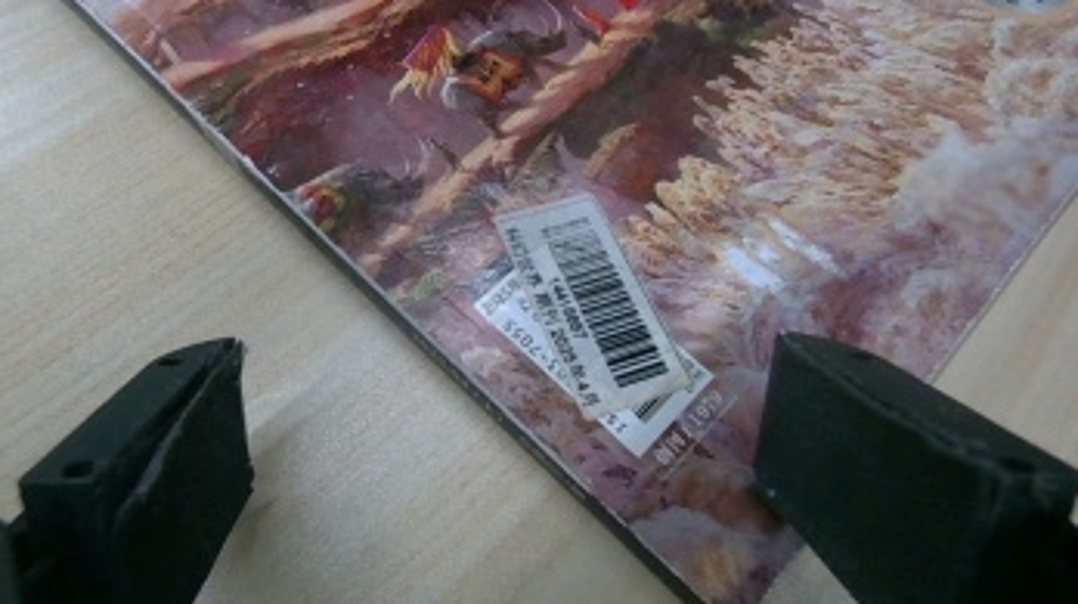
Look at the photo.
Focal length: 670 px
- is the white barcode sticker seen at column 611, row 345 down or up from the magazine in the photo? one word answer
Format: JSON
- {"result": "down"}
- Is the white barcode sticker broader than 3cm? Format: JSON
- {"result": false}
